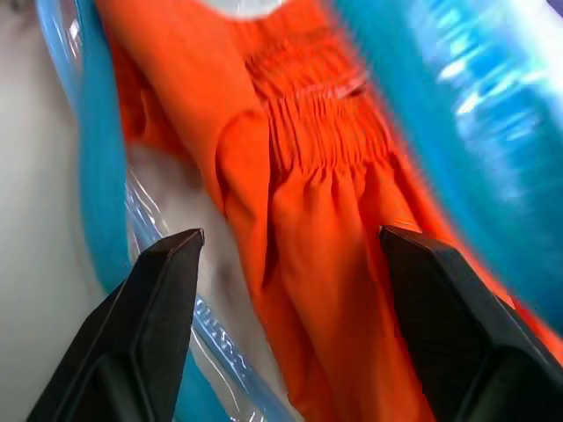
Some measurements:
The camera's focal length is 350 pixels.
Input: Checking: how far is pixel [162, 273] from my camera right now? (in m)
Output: Estimated at 0.070 m.
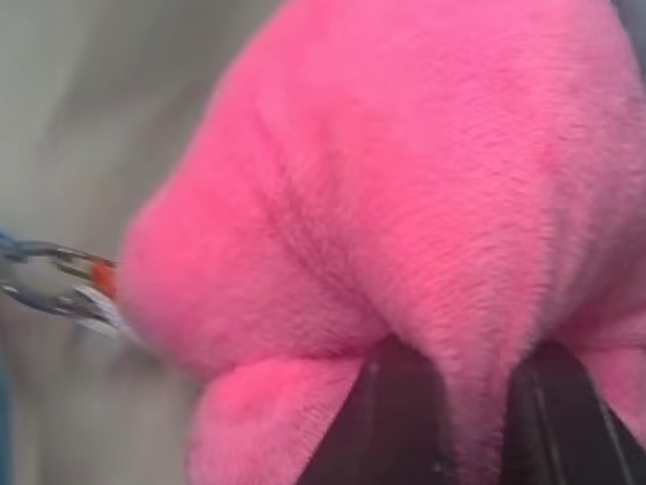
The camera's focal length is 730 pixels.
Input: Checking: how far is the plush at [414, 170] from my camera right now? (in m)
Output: Estimated at 0.084 m.
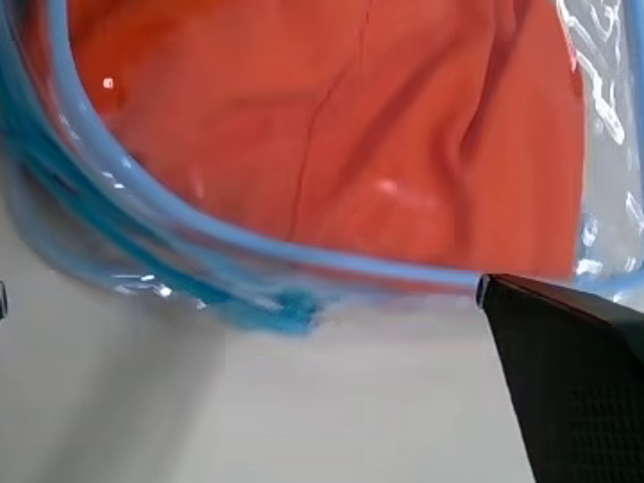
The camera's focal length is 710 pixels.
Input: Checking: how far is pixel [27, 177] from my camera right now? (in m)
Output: Estimated at 0.135 m.
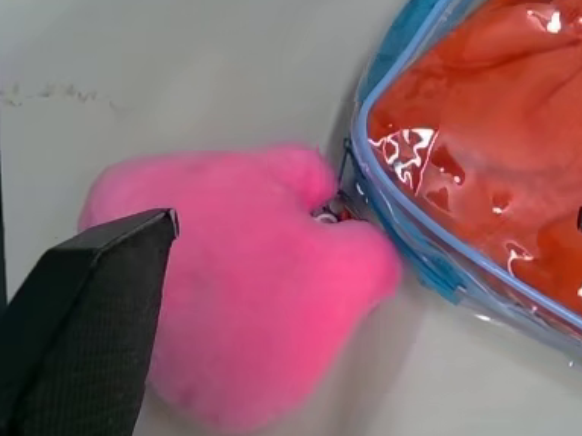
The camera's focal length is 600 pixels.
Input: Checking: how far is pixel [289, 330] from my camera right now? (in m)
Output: Estimated at 0.173 m.
